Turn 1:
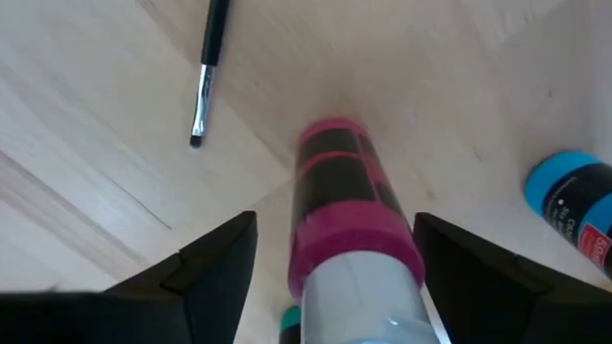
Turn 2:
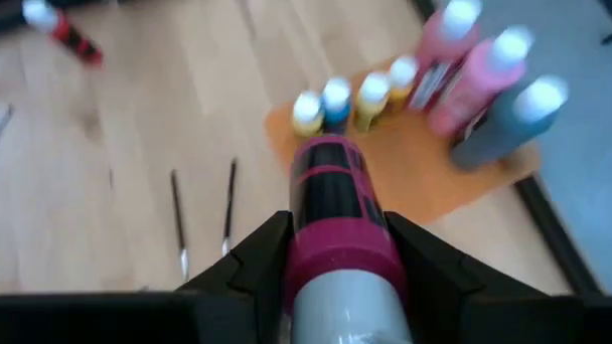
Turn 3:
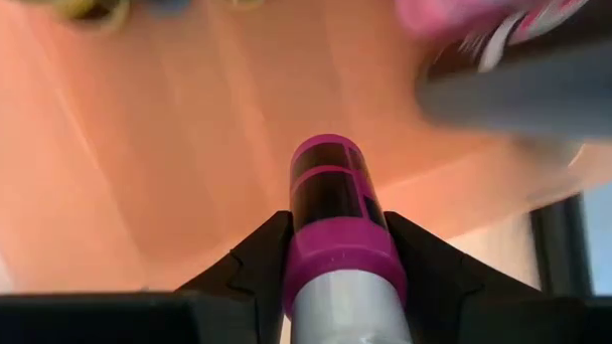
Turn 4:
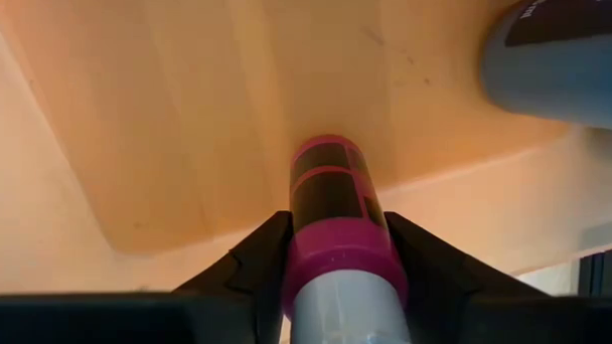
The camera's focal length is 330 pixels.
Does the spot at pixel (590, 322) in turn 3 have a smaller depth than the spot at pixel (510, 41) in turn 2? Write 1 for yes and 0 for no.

1

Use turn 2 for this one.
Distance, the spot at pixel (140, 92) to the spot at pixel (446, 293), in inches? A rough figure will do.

20 in

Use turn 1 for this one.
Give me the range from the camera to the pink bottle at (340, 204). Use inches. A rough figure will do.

3 in

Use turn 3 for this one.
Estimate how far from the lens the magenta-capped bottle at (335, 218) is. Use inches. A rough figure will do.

3 in

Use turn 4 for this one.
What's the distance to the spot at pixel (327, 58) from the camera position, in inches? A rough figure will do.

5 in

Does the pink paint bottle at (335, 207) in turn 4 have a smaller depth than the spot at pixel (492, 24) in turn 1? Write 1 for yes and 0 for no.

1

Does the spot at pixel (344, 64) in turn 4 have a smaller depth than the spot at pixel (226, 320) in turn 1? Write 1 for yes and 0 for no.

0

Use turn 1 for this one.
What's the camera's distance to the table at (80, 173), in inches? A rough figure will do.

6 in

